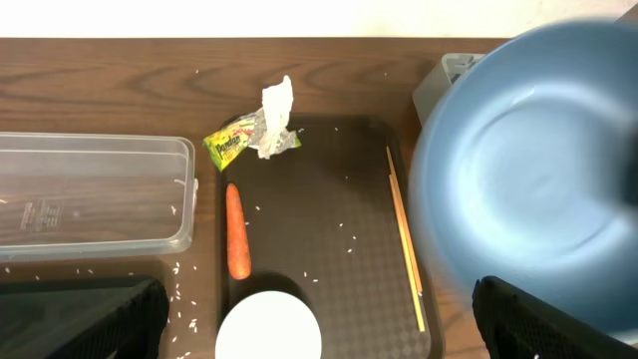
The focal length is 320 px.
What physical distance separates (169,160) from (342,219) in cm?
25.7

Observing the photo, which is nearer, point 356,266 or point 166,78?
point 356,266

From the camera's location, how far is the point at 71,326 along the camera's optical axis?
0.209 ft

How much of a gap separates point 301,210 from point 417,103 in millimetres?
314

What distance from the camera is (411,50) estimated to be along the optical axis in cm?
68.0

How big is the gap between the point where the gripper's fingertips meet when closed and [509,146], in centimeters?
23.6

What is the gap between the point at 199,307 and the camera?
1.348 ft

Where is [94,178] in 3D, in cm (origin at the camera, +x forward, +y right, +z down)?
(44.4, -31.5, -0.2)

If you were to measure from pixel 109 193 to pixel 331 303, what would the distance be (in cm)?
34.1

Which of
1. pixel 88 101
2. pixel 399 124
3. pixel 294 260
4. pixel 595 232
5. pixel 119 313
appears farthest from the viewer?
pixel 399 124

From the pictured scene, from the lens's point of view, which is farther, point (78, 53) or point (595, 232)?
point (78, 53)

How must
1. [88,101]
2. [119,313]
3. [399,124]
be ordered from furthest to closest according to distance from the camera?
[399,124]
[88,101]
[119,313]

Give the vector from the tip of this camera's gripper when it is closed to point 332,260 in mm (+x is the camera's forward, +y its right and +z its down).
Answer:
(371, 17, 83)

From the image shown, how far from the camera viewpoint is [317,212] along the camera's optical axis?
491mm

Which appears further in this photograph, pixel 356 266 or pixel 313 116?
pixel 313 116

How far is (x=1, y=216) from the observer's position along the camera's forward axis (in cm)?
40.4

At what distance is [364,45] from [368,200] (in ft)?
1.109

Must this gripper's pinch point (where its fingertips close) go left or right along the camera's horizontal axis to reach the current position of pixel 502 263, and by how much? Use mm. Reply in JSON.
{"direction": "right", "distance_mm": 145}

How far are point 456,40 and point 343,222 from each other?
52.0 centimetres

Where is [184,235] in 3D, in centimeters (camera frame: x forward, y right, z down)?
(35.4, -15.0, 6.2)

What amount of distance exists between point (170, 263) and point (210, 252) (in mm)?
51

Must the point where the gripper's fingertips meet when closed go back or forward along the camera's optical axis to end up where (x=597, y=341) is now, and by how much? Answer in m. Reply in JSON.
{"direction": "back", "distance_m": 0.036}

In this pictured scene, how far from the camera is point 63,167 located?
41.7cm

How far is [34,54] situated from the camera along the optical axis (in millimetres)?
504

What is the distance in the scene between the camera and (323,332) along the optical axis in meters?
0.427

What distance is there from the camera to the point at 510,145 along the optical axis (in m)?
0.262

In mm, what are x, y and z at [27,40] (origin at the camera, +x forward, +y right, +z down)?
(511, -468, -222)
